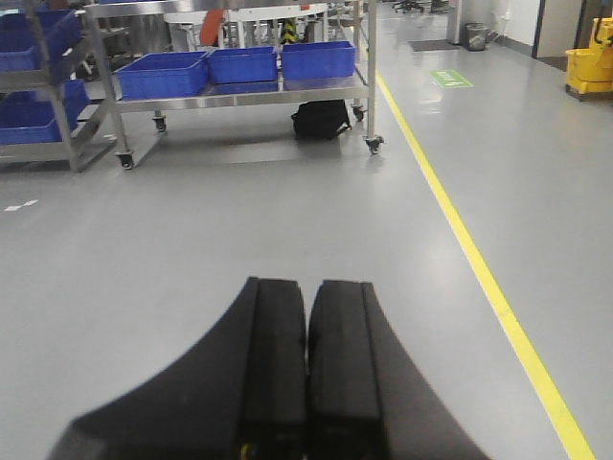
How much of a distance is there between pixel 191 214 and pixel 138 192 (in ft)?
1.416

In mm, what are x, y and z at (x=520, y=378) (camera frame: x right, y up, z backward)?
(575, -435, -1233)

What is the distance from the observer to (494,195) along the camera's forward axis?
2136mm

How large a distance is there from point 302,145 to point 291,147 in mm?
70

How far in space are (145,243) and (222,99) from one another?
96.6 cm

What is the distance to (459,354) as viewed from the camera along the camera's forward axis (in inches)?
51.83

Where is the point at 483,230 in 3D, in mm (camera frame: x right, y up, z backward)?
(734, -83, -1884)

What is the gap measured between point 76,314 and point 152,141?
5.781 feet

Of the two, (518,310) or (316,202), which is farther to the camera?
(316,202)

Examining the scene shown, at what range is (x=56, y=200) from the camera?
7.809 ft

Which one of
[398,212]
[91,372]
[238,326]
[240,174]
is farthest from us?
[240,174]

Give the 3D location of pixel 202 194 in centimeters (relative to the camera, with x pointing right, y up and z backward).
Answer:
(-47.0, 7.6, -234.3)

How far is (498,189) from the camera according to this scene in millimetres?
2194

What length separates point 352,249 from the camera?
181.2 centimetres

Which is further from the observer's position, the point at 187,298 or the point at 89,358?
the point at 187,298

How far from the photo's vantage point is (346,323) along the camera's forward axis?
100mm

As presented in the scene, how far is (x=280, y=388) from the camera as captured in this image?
0.277 feet

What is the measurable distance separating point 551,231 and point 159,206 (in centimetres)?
168.7

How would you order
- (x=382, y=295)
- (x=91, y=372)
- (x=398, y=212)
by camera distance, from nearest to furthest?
1. (x=91, y=372)
2. (x=382, y=295)
3. (x=398, y=212)

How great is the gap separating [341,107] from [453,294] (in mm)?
1686

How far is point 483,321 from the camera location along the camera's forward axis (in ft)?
4.680

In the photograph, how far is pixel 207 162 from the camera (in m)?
2.722

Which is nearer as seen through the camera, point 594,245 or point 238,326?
point 238,326
